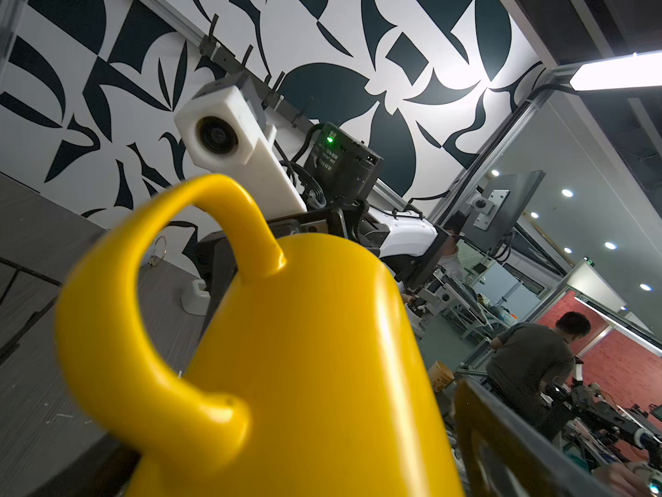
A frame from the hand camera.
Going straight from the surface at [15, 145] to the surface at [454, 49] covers 40.1 inches.
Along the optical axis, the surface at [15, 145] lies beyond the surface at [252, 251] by 18.9 inches.
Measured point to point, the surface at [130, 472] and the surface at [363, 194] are 9.2 inches apart.
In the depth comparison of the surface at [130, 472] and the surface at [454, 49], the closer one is the surface at [130, 472].
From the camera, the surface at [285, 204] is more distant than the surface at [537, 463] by 4.6 inches.
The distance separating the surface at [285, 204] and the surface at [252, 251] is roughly 3.7 inches.
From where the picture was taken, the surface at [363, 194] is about 10.3 inches away.
